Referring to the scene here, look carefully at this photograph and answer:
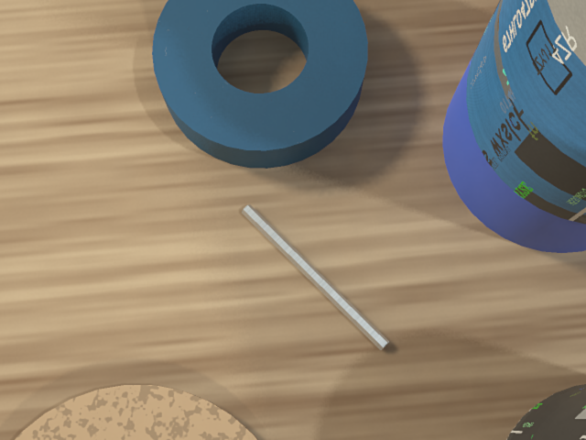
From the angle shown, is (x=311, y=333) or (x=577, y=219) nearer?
(x=577, y=219)

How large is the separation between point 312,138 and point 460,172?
49 millimetres

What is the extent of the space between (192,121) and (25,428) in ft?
0.36

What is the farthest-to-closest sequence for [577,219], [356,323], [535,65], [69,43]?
[69,43], [356,323], [577,219], [535,65]

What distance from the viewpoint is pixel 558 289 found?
26.5 cm

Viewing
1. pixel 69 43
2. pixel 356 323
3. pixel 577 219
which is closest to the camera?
pixel 577 219

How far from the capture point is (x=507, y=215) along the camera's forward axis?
24.9cm

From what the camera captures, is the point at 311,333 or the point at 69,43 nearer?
the point at 311,333

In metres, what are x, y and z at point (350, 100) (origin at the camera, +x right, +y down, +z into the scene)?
(0.018, -0.039, 0.260)

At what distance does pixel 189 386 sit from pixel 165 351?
14 millimetres

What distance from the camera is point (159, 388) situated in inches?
9.98

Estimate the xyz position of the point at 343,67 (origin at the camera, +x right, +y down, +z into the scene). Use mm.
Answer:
(17, -50, 263)

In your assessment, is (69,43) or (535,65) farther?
(69,43)

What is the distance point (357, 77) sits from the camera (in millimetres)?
262

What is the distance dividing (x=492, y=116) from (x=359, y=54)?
0.06m

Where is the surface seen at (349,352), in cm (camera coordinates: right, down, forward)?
(1.8, 4.3, 26.0)

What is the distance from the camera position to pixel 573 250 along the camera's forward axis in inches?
10.41

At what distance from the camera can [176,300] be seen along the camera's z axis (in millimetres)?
264

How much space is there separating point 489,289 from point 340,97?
0.08 metres

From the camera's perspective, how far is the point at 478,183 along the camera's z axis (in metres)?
0.25

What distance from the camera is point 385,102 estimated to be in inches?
11.03

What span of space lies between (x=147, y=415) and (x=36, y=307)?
0.05 meters

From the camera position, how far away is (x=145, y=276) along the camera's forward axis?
0.27 m
